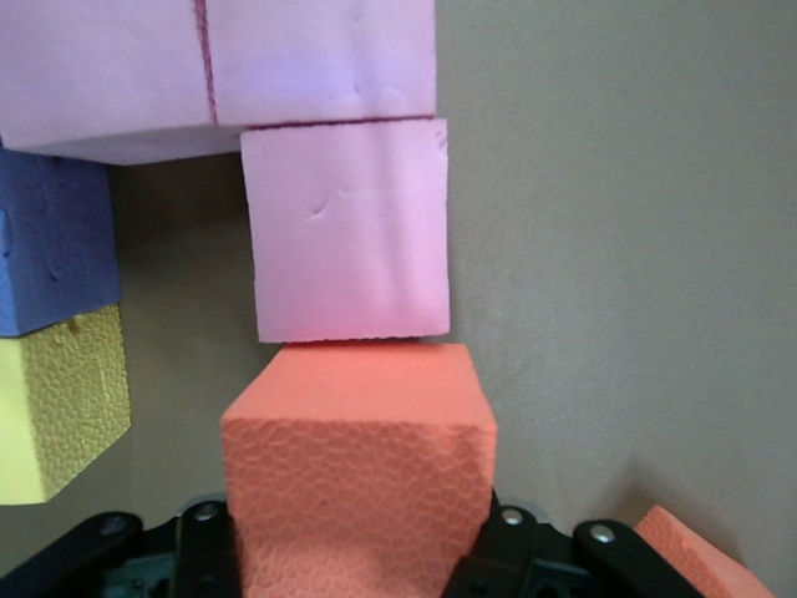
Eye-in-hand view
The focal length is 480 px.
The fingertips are 5.4cm off the table.
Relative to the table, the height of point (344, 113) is 6.0cm.
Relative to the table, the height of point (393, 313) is 6.0cm.
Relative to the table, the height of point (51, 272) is 4.0cm.
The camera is 20.2cm above the table.
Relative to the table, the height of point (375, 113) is 6.0cm.
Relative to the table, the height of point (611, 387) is 0.0cm.
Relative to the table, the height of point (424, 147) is 6.1cm.
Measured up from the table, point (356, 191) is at 6.1cm.
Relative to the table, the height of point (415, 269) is 6.0cm.
